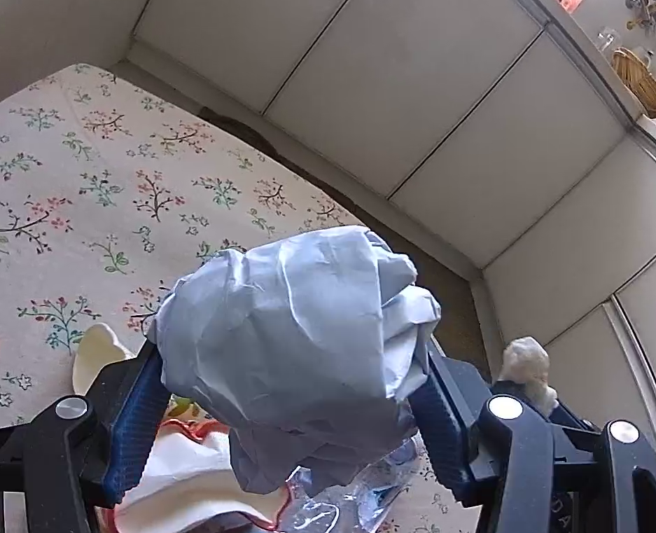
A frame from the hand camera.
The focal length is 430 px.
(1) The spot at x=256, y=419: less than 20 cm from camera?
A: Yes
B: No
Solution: A
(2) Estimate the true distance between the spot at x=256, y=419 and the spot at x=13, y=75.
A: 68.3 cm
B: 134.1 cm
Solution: A
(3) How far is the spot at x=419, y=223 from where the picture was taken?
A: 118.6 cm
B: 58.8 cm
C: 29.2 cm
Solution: A
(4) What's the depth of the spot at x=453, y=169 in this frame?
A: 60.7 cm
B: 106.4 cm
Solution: B
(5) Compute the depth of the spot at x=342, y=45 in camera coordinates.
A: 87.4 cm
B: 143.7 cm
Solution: A
